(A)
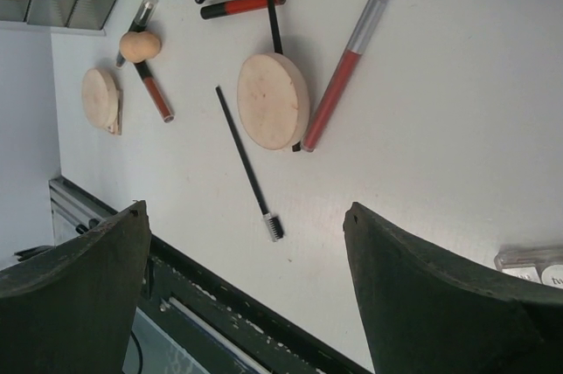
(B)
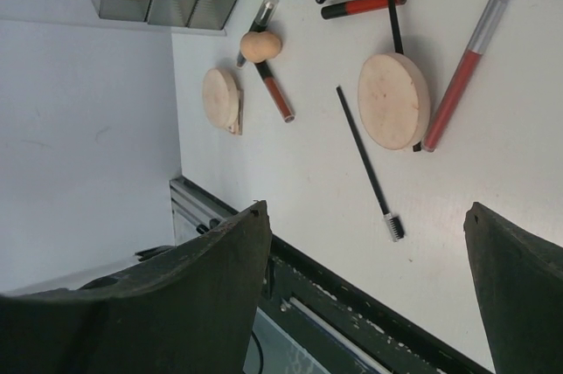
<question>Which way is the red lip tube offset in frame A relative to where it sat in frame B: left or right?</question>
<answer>left</answer>
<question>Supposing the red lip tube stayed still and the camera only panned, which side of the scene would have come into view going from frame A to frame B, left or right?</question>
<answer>left</answer>
